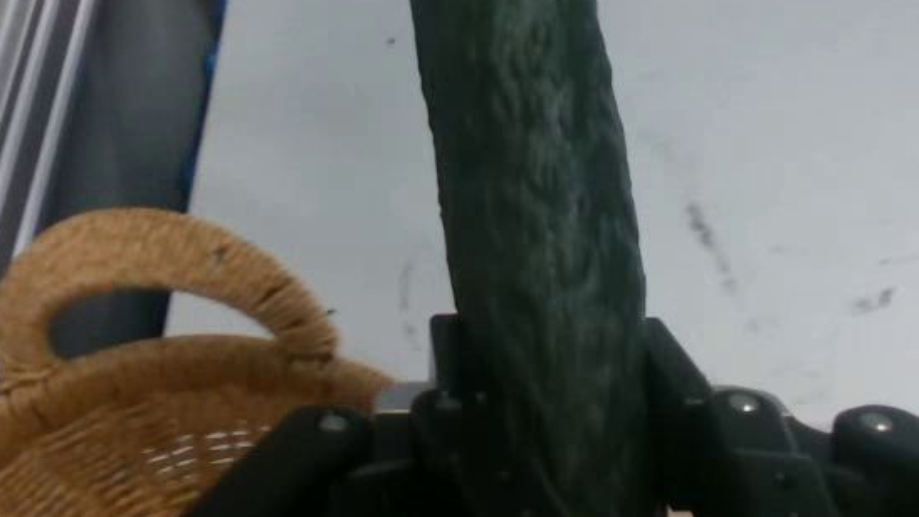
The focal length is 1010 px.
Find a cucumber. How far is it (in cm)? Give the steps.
Location: (513, 62)
Opposite edges: (437, 171), (624, 143)
Size in pixels = √((624 - 437)² + (171 - 143)²) = 189 px
True size ≈ 2.9 cm
Distance = focal length × true size / size in pixels = 1010 × 2.9 / 189 = 15.5 cm
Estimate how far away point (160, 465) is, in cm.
31.1
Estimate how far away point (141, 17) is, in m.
0.701
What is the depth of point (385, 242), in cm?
39.4
